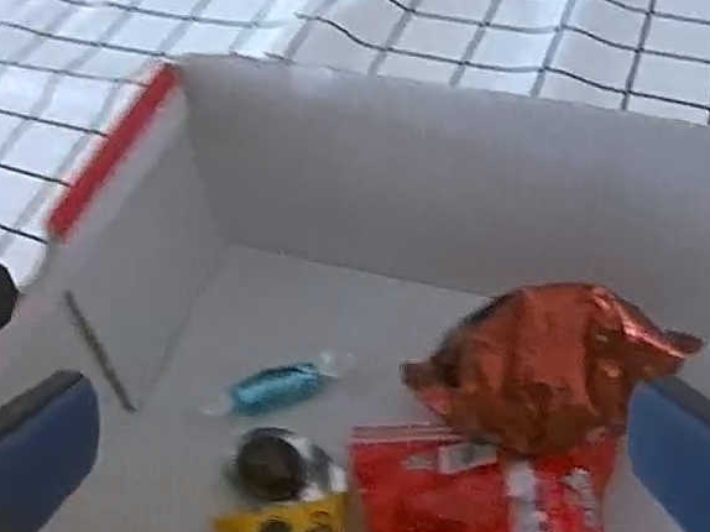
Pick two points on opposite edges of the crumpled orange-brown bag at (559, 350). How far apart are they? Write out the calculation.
Real span ≈ 6.8 cm
Edges: (476, 439), (614, 293)
Span in pixels = √((614 − 476)² + (439 − 293)²) = 201 px
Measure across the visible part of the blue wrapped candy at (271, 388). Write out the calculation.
Real span ≈ 5.3 cm
Edges: (221, 402), (348, 369)
Span in pixels = √((348 − 221)² + (402 − 369)²) = 131 px
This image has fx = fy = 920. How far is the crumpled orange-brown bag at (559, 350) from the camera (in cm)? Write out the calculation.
Depth = focal length × real span / span in pixels = 920 × 6.8 / 201 = 31.1 cm
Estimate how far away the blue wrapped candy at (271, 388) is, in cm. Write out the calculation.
Depth = focal length × real span / span in pixels = 920 × 5.3 / 131 = 37.2 cm
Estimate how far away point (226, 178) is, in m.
0.396
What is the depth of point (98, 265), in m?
0.327
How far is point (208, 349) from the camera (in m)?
0.386
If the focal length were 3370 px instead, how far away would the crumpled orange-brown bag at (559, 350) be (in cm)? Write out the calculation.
Depth = focal length × real span / span in pixels = 3370 × 6.8 / 201 = 114.0 cm
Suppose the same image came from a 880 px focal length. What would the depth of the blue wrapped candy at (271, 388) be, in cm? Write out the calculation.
Depth = focal length × real span / span in pixels = 880 × 5.3 / 131 = 35.6 cm
